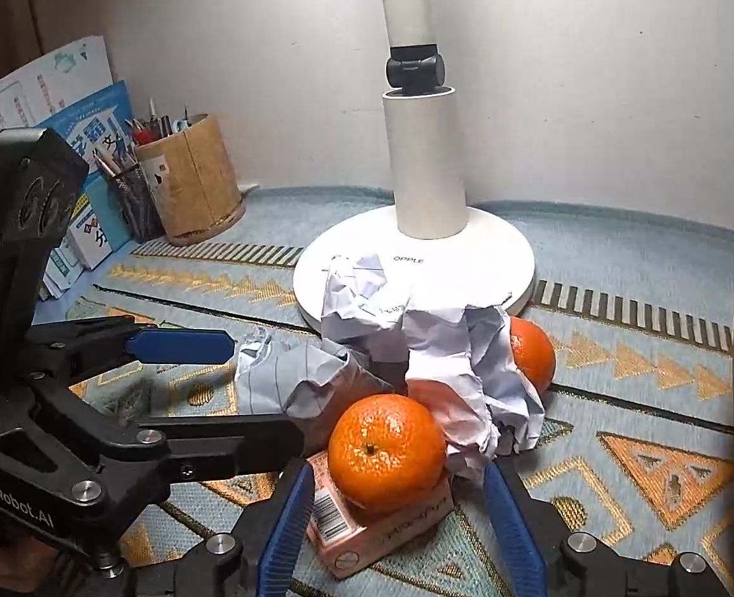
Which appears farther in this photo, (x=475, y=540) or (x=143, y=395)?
(x=143, y=395)

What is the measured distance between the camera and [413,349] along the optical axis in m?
0.139

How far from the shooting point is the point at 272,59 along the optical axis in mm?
316

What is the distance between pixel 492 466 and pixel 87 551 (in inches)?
4.37

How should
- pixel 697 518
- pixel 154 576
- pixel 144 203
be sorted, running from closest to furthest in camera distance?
1. pixel 154 576
2. pixel 697 518
3. pixel 144 203

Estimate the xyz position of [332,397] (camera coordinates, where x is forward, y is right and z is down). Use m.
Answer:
(0.135, -0.012, 0.035)

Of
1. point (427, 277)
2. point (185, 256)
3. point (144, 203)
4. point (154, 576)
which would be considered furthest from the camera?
point (144, 203)

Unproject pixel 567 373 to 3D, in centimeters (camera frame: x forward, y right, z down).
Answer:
(18.0, 10.2, 3.6)

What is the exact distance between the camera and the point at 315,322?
22.4cm

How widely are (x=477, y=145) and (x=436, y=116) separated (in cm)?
8.7

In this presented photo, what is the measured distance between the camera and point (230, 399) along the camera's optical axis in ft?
0.678

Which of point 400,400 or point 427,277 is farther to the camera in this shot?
point 427,277

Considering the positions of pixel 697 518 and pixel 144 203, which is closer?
pixel 697 518

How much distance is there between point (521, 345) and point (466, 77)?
0.216 metres

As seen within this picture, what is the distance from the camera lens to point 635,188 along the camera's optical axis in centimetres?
24.0

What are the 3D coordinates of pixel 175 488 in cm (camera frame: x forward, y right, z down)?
(16.5, -10.0, 9.1)

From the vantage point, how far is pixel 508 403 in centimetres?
13.3

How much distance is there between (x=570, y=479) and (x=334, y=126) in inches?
12.98

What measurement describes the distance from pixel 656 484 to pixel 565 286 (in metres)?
0.142

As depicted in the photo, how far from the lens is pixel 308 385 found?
0.442 ft

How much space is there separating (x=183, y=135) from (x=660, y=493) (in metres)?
0.434

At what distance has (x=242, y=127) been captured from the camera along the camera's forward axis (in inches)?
15.04

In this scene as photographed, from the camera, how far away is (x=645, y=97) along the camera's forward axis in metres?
0.197
